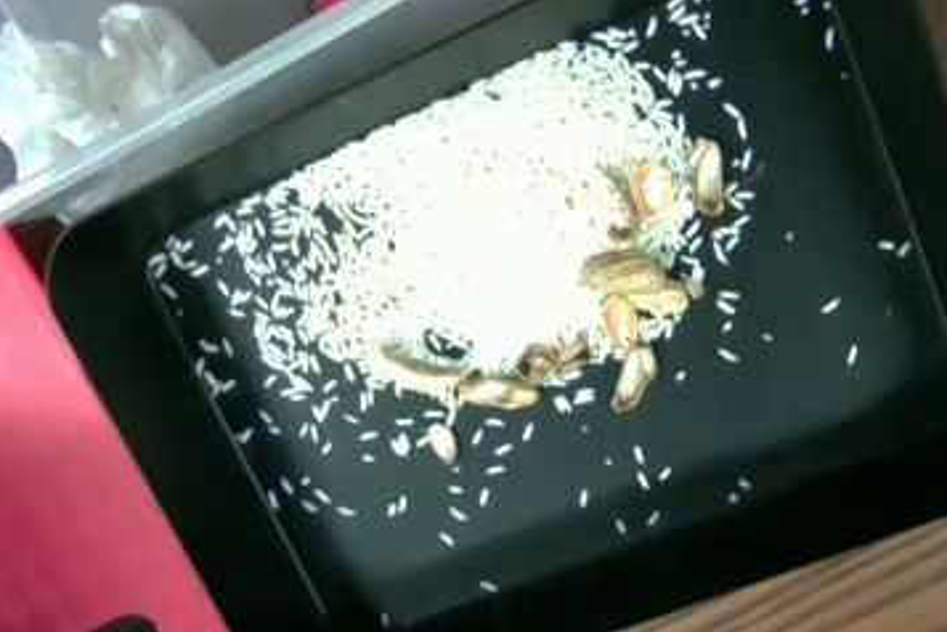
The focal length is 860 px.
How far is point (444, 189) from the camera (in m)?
0.284
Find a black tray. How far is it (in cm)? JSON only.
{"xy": [884, 442], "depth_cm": 29.5}
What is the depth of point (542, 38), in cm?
26.8
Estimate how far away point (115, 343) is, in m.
0.284
